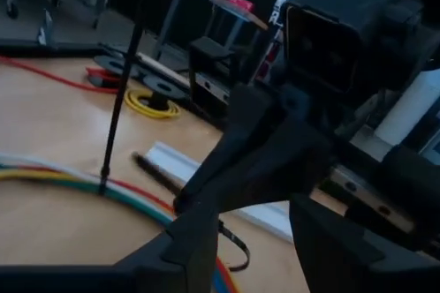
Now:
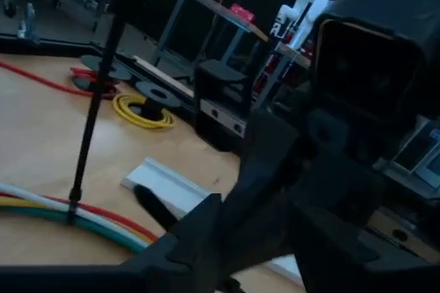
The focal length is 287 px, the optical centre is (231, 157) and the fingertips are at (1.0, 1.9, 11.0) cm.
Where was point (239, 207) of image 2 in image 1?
[216, 162]
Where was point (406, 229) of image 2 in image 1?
[356, 182]
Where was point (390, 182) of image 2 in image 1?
[344, 144]
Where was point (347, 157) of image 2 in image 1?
[305, 121]
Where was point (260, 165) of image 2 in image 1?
[238, 129]
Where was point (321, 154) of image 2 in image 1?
[286, 119]
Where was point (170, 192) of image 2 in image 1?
[178, 170]
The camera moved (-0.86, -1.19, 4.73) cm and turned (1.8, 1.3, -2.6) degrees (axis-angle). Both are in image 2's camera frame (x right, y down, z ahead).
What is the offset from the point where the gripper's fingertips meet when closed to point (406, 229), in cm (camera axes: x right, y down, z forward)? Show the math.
In image 1: (356, 182)
Lens distortion: small
Corrected for the turn = (356, 182) rotated by (-1.8, -1.3, 2.6) degrees = (347, 196)
Parallax in x = 347 - 406 = -59 px
Pixels from centre = 347 - 231 = 116 px
Depth = (focal length · move right - pixels from centre · move ahead) / parallax = (287 · (-0.86) - 116 · 4.73) / (-59) = (-246.82 - 548.68) / (-59) = -795.5 / (-59) = 13.5 cm
Right of the camera = (x - centre x) · depth / focal length = (406 - 231) · 13.5 / 287 = 8.2 cm
Down from the camera = (y - centre y) · depth / focal length = (229 - 157) · 13.5 / 287 = 3.4 cm
From the fingertips = (right, down, depth) - fingertips = (8.2, 3.4, 13.5) - (1.0, 1.9, 11.0) = (7.2, 1.5, 2.5) cm
Between the fingers? no
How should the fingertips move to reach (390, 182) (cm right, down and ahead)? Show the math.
In image 1: (344, 144)
Lens distortion: small
Corrected for the turn = (344, 144) rotated by (-1.8, -1.3, 2.6) degrees = (337, 158)
Parallax in x = 337 - 390 = -53 px
Pixels from centre = 337 - 231 = 106 px
Depth = (focal length · move right - pixels from centre · move ahead) / parallax = (287 · (-0.86) - 106 · 4.73) / (-53) = (-246.82 - 501.38) / (-53) = -748.2 / (-53) = 14.1 cm
Right of the camera = (x - centre x) · depth / focal length = (390 - 231) · 14.1 / 287 = 7.8 cm
Down from the camera = (y - centre y) · depth / focal length = (182 - 157) · 14.1 / 287 = 1.2 cm
From the fingertips = (right, down, depth) - fingertips = (7.8, 1.2, 14.1) - (1.0, 1.9, 11.0) = (6.8, -0.7, 3.1) cm
Between the fingers? no
